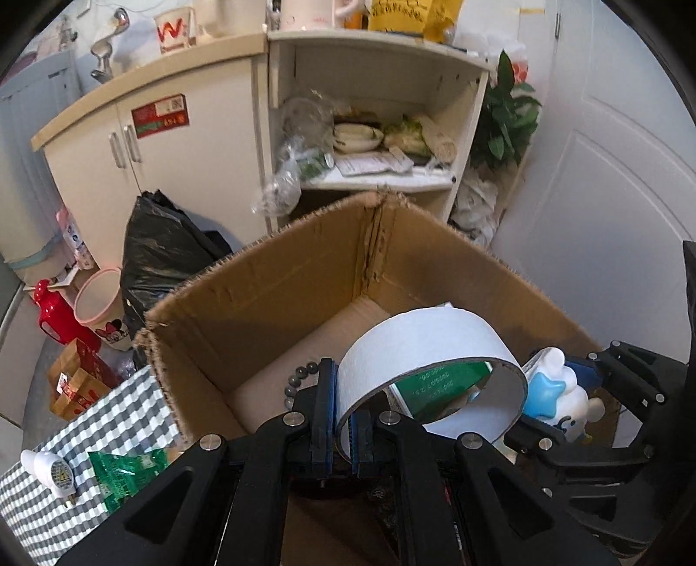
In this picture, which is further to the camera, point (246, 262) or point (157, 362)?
point (246, 262)

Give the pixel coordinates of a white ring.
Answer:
(417, 343)

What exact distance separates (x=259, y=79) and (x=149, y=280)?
51.9 centimetres

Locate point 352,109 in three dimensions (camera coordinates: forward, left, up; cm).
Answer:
(69.5, -4.7, 59.9)

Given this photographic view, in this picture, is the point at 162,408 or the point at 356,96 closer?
the point at 162,408

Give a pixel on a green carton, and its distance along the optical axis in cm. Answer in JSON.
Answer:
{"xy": [440, 385], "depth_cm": 18.7}

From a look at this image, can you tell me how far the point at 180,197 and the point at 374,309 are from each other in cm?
54.9

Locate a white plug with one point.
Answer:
(47, 469)

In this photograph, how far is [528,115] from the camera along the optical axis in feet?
1.44

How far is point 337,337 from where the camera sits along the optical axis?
29.5 cm

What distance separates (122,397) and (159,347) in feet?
0.47

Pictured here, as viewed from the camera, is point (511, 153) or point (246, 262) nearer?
point (246, 262)

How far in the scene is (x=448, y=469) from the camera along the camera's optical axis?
0.06 metres

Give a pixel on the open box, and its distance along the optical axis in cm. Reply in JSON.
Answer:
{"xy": [270, 278], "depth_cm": 19.5}

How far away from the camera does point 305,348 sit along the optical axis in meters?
0.28

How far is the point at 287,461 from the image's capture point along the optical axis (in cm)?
6.5

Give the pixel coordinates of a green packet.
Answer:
[124, 472]

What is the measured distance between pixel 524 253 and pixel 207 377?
97.5 cm

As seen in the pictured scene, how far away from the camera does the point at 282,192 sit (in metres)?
0.52

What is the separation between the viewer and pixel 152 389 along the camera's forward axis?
0.19 m

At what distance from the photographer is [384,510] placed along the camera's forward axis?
5.73 inches

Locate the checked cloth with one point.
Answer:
[108,418]

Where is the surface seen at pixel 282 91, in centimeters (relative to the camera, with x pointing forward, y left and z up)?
(44.7, 12.1, 45.1)
